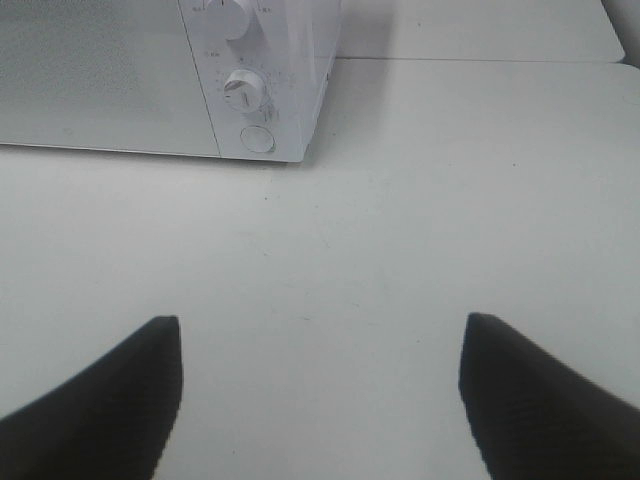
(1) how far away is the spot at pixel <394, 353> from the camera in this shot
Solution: roughly 39 cm
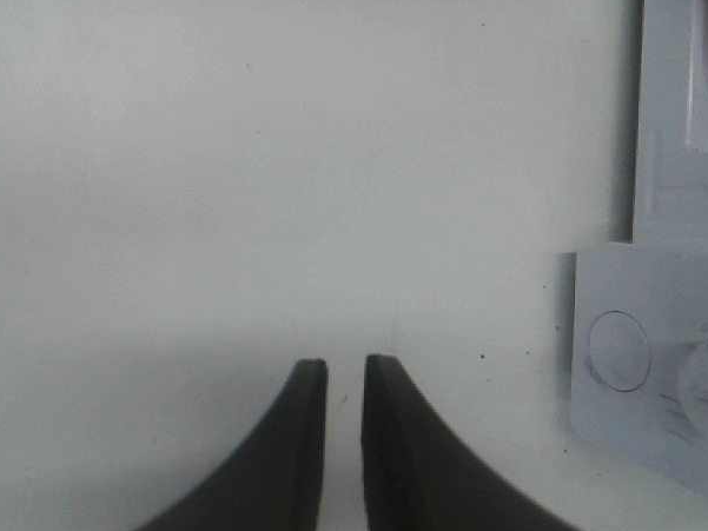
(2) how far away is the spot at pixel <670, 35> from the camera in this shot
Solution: roughly 27 cm
